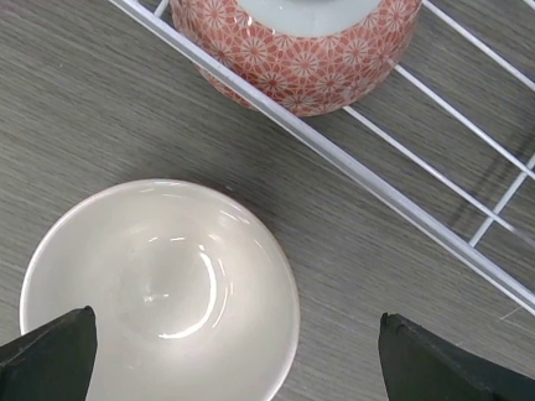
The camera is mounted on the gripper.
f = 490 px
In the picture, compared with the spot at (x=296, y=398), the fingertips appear higher.
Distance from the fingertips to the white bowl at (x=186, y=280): 11.1 cm.
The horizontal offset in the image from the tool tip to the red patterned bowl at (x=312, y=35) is 2.8 cm to the right.
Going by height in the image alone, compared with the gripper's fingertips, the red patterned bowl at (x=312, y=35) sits higher.
